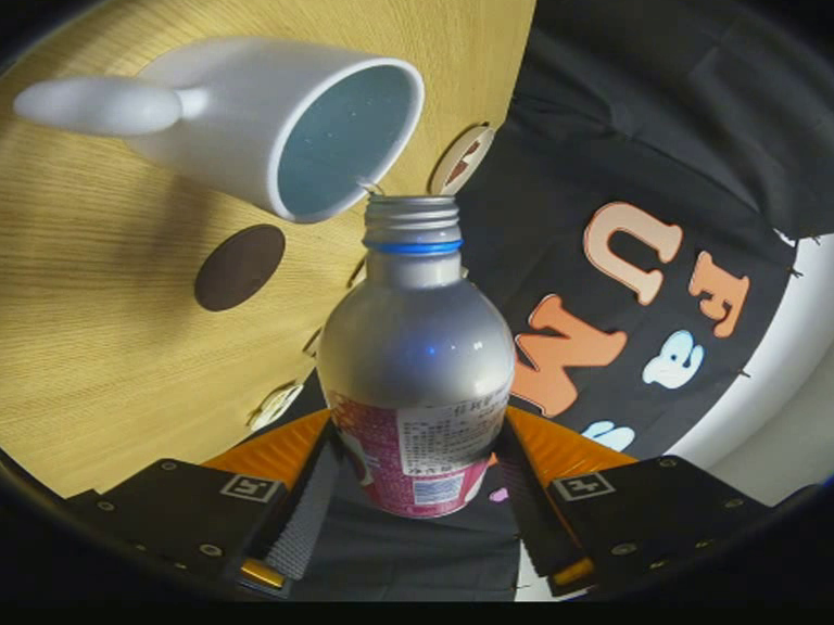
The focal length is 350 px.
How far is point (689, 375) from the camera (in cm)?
78.2
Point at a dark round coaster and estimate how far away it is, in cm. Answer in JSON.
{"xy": [238, 268], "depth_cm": 29.8}
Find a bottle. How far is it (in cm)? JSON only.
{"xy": [416, 349], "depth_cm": 9.5}
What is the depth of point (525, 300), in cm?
88.2
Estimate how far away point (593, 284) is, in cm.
85.5
